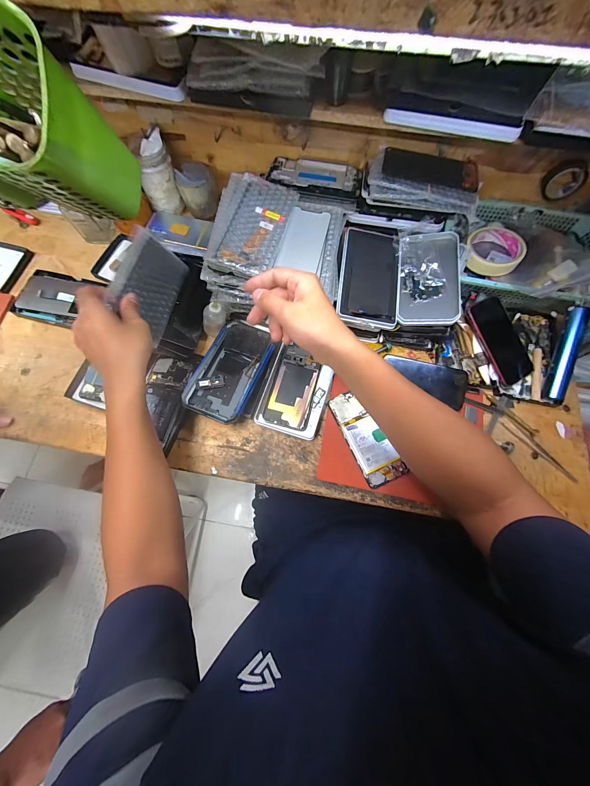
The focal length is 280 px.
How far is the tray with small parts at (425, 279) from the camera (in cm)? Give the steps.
Edges: (430, 232), (430, 327)
Physical size ≈ 15.8 cm
Size in pixels = 327 - 232 = 95 px
Depth = focal length * physical size / size in pixels = 280 * 15.8 / 95 = 46.6 cm
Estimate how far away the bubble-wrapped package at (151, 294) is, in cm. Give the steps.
Edges: (143, 229), (155, 348)
Physical size ≈ 17.9 cm
Size in pixels = sqrt((155 - 143)^2 + (348 - 229)^2) = 120 px
Depth = focal length * physical size / size in pixels = 280 * 17.9 / 120 = 41.8 cm
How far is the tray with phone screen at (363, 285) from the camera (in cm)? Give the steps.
Edges: (368, 230), (366, 328)
Physical size ≈ 16.8 cm
Size in pixels = sqrt((368 - 366)^2 + (328 - 230)^2) = 98 px
Depth = focal length * physical size / size in pixels = 280 * 16.8 / 98 = 48.0 cm
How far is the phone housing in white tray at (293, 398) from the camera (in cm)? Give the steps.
Edges: (303, 351), (275, 431)
Physical size ≈ 14.2 cm
Size in pixels = sqrt((303 - 275)^2 + (431 - 351)^2) = 85 px
Depth = focal length * physical size / size in pixels = 280 * 14.2 / 85 = 46.8 cm
